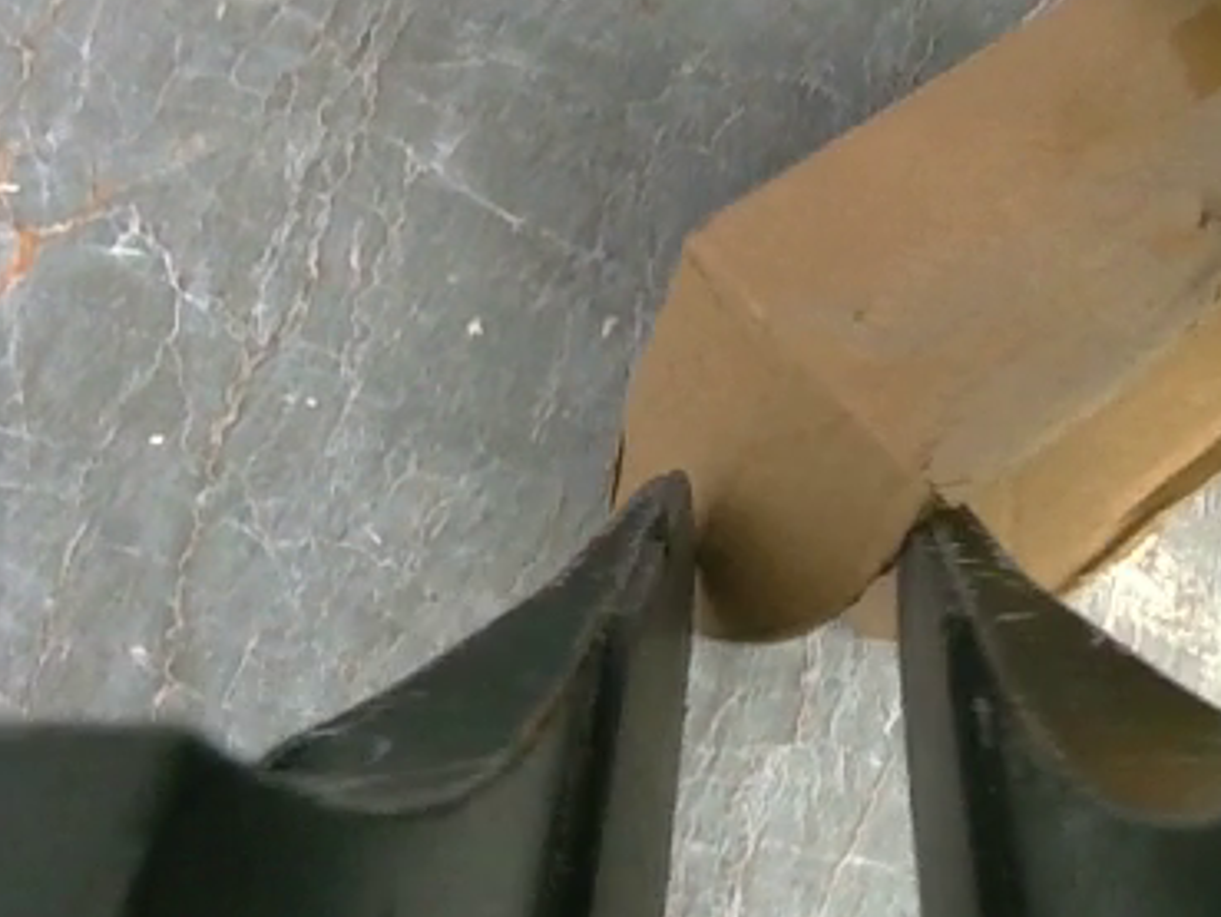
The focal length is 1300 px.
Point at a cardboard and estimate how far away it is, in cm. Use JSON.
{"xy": [1063, 279], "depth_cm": 14.2}
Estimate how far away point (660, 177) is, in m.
0.266
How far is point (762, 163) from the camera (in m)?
0.270
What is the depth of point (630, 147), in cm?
26.7
